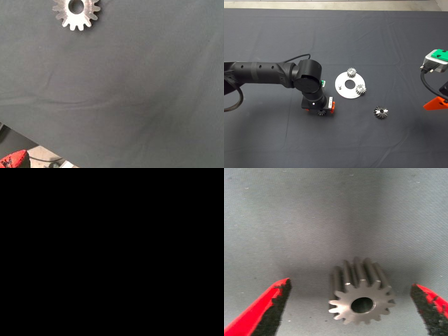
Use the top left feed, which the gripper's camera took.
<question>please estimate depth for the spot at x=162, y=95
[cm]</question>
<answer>Roughly 32.0 centimeters</answer>
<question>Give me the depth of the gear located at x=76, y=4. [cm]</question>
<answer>Roughly 27.5 centimeters</answer>
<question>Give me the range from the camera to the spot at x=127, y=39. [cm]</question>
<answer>Roughly 29.2 centimeters</answer>
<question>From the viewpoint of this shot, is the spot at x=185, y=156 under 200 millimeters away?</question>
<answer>No</answer>
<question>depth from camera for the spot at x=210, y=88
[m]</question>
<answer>Roughly 0.316 meters</answer>
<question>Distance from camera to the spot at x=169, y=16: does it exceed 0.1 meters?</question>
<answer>Yes</answer>
